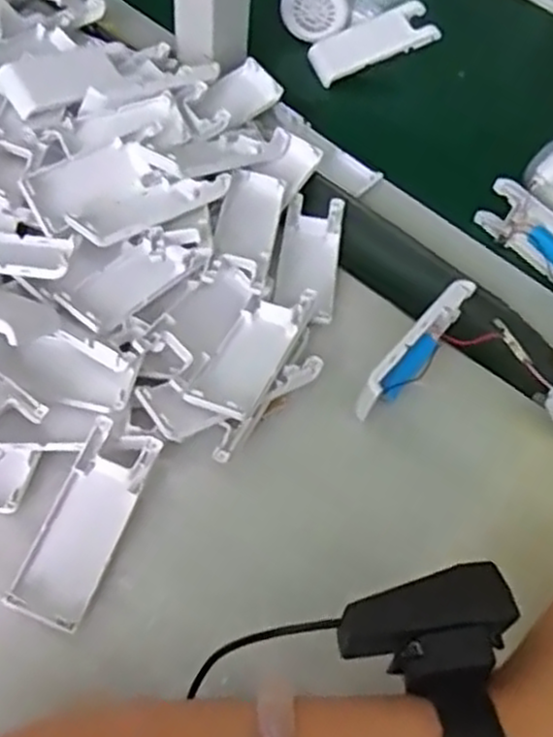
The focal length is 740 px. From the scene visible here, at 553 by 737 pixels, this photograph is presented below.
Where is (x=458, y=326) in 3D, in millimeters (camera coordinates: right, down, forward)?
(119, -28, 486)

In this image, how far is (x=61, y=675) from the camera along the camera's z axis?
1.155ft

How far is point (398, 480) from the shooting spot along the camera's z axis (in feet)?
1.43

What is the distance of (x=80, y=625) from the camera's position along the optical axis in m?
0.36

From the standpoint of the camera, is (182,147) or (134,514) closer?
(134,514)

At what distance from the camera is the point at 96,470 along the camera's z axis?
0.39m

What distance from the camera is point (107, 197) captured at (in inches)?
18.49

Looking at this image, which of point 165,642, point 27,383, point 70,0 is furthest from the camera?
point 70,0

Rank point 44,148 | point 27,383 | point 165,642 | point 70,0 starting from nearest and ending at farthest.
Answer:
point 165,642, point 27,383, point 44,148, point 70,0

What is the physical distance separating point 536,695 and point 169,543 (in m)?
0.20

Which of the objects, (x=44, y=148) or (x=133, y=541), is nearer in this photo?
(x=133, y=541)

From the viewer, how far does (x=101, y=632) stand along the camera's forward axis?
0.37 meters

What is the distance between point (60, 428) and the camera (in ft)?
1.35

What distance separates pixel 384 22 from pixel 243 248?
0.949 ft

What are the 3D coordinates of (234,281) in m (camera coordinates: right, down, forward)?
(-0.026, -0.054, 0.452)

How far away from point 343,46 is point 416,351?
32.1 centimetres

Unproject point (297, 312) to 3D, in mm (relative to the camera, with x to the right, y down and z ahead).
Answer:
(12, -34, 445)

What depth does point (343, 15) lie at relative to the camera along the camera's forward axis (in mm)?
619

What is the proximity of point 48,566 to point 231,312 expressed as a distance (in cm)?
17.7

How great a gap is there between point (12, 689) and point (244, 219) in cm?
30.0

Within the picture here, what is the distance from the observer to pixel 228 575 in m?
0.40

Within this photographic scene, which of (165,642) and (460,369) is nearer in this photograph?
(165,642)

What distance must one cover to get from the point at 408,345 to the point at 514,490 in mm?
99
